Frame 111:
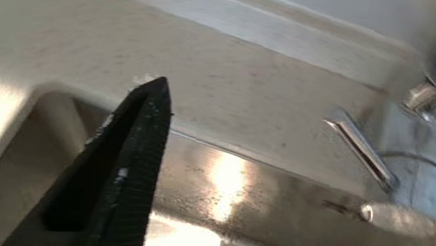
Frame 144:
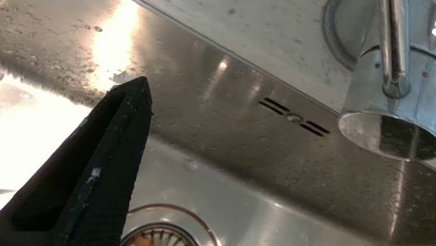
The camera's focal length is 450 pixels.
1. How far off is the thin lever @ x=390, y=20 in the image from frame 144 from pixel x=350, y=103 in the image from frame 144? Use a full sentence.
The 3D distance between pixel x=350, y=103 in the image from frame 144 and the thin lever @ x=390, y=20 in the image from frame 144 comes to 6.1 centimetres.
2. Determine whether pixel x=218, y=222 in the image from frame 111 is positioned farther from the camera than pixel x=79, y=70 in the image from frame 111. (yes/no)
yes
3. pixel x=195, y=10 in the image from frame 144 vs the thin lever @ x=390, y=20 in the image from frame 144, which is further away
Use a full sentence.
Of the two, pixel x=195, y=10 in the image from frame 144 and the thin lever @ x=390, y=20 in the image from frame 144, the farther is pixel x=195, y=10 in the image from frame 144.
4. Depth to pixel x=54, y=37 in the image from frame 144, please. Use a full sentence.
By my estimate, pixel x=54, y=37 in the image from frame 144 is 32.6 centimetres from the camera.
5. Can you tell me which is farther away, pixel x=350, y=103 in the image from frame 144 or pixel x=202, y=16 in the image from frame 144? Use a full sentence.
Comparing pixel x=350, y=103 in the image from frame 144 with pixel x=202, y=16 in the image from frame 144, the object at greater depth is pixel x=202, y=16 in the image from frame 144.
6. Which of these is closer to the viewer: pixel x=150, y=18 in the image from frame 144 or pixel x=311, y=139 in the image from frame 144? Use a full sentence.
Pixel x=150, y=18 in the image from frame 144 and pixel x=311, y=139 in the image from frame 144 differ in depth, and the closer of them is pixel x=150, y=18 in the image from frame 144.
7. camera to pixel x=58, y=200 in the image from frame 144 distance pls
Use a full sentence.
The z-distance from the camera to pixel x=58, y=200 in the image from frame 144 is 8.7 centimetres.
